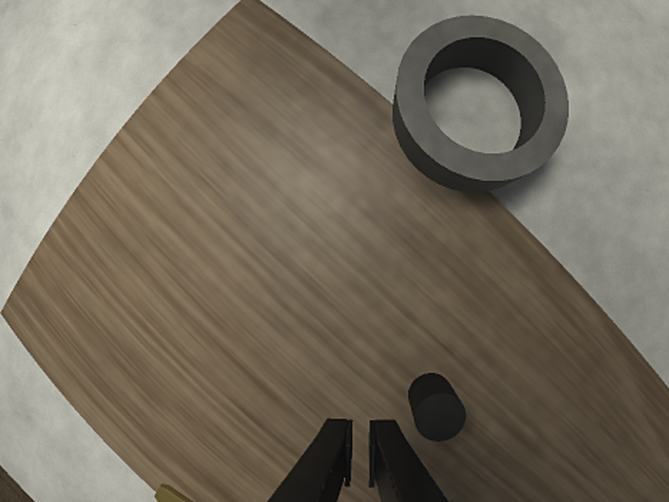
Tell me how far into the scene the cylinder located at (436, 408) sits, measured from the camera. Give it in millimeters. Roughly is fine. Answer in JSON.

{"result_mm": 243}

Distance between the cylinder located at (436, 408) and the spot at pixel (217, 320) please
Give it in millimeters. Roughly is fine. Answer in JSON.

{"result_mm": 159}

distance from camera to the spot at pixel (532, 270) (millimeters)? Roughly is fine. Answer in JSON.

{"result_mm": 285}

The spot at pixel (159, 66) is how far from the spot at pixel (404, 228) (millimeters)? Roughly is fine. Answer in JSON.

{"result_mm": 227}

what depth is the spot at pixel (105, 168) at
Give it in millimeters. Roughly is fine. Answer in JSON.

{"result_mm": 311}

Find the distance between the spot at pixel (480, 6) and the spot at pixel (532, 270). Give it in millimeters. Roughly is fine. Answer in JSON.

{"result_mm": 203}

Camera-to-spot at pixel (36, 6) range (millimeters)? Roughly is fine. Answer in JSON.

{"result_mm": 325}

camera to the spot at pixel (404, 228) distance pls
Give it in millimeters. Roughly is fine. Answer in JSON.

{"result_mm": 292}

